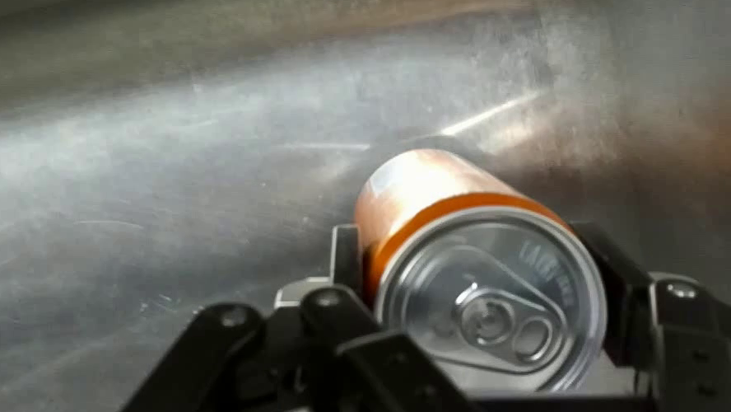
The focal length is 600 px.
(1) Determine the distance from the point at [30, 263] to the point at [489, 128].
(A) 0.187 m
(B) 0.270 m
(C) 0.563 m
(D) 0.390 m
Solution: (A) 0.187 m
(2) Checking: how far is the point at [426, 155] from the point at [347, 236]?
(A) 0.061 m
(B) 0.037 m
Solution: (A) 0.061 m
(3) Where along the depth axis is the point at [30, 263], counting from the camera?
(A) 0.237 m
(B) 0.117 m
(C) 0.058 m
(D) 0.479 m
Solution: (A) 0.237 m
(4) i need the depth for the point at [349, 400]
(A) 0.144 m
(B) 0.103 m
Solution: (B) 0.103 m
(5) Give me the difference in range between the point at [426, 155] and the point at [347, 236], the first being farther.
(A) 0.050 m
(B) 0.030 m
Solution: (A) 0.050 m
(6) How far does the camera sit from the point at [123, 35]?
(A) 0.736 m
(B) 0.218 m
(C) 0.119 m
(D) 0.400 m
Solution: (B) 0.218 m
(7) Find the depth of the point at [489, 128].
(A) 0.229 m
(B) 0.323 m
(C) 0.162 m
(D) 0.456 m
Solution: (A) 0.229 m
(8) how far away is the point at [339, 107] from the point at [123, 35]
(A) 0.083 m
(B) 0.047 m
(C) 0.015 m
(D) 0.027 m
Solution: (A) 0.083 m
